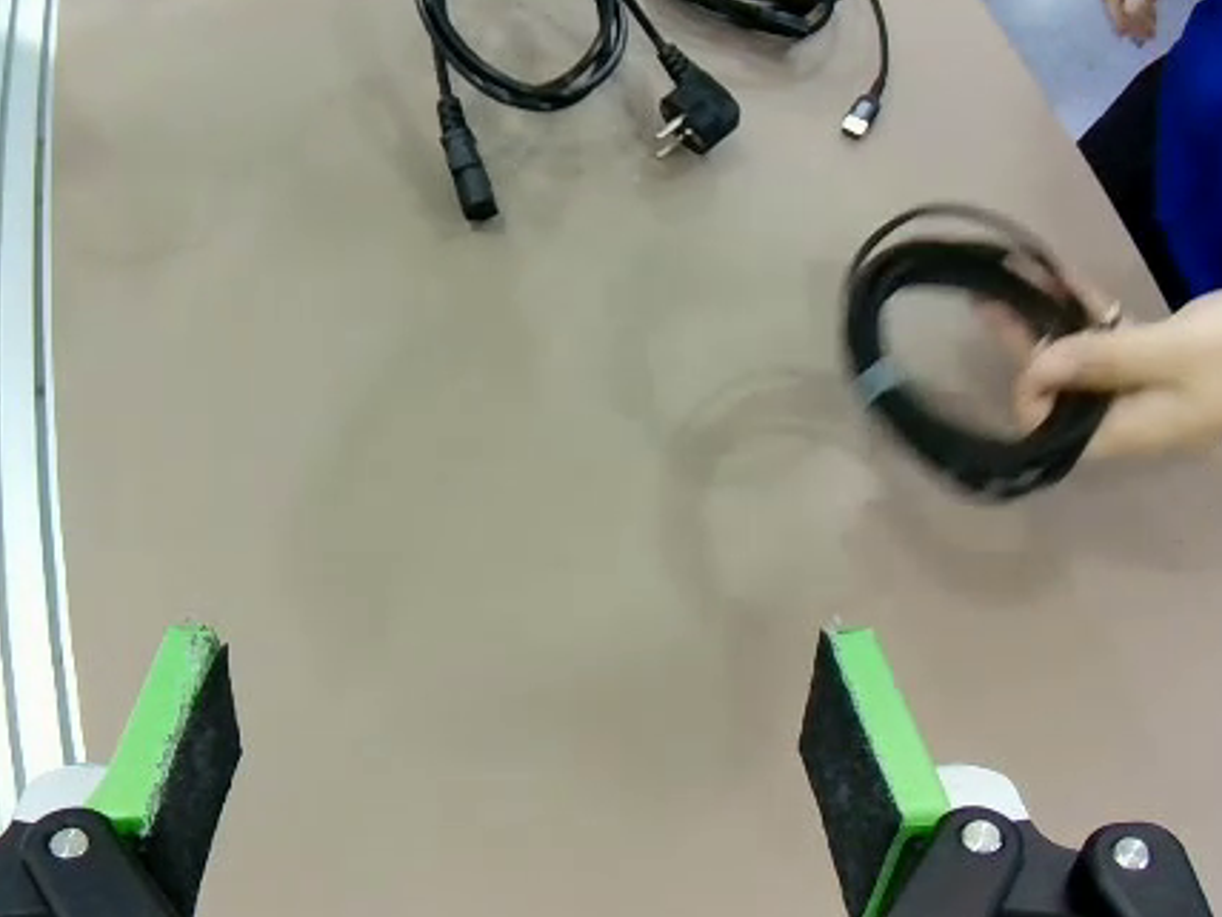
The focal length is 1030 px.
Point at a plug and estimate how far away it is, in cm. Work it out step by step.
Location: (700, 112)
Edges: (663, 101), (735, 101)
Size in pixels = 735 - 663 = 72 px
Physical size: about 3.7 cm
Depth = focal length * physical size / size in pixels = 1030 * 3.7 / 72 = 52.9 cm
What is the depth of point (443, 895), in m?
0.35
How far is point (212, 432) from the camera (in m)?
0.43
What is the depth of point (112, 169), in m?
0.49
